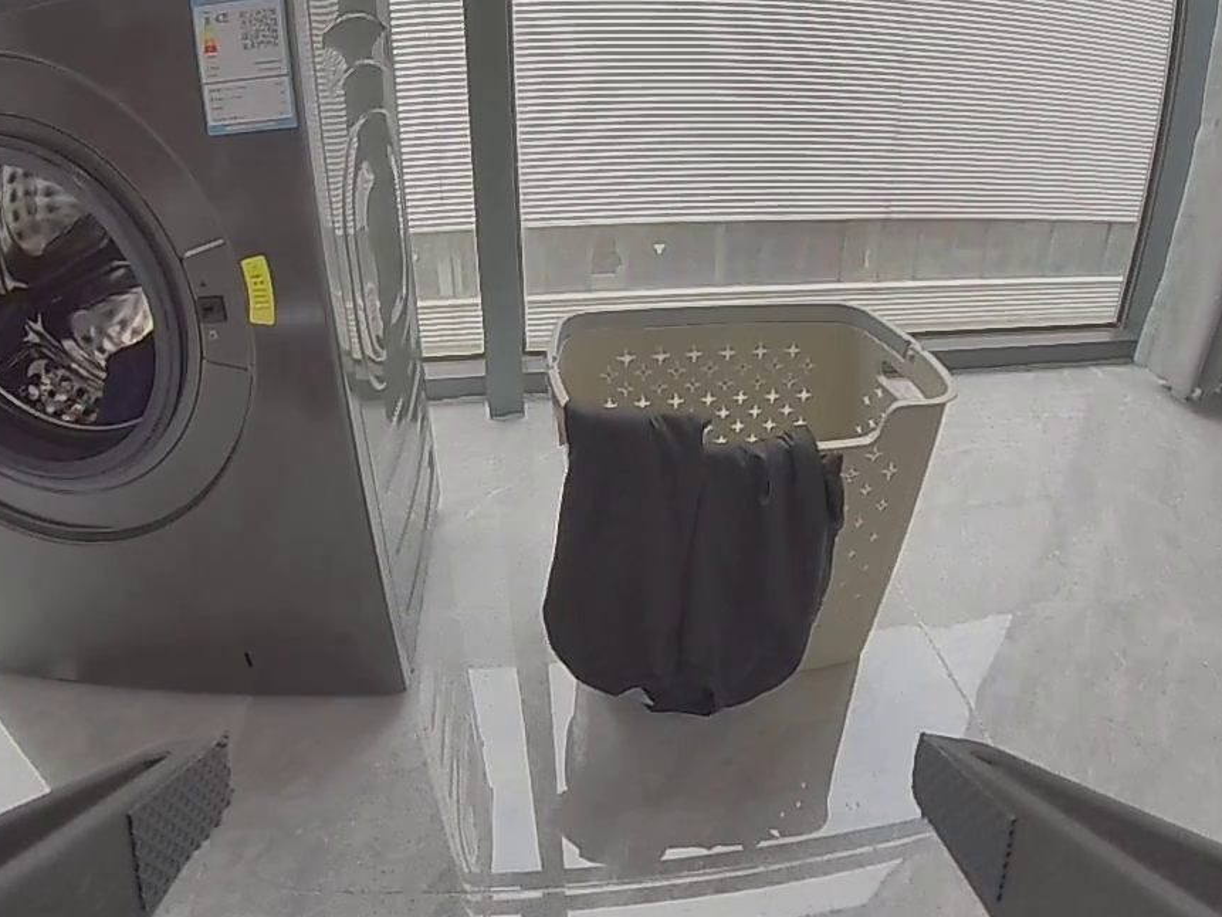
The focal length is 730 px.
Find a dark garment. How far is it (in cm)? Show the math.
Location: (689, 551)
Opposite edges: (553, 551), (831, 579)
Size in pixels = sqrt((831 - 553)**2 + (579 - 551)**2) = 279 px
Real size ~ 25.0 cm
Depth = focal length * real size / size in pixels = 730 * 25.0 / 279 = 65.4 cm
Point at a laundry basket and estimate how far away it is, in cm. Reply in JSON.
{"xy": [866, 374], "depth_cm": 80.6}
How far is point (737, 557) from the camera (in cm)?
61.5
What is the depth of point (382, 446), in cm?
68.5
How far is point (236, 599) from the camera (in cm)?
67.7
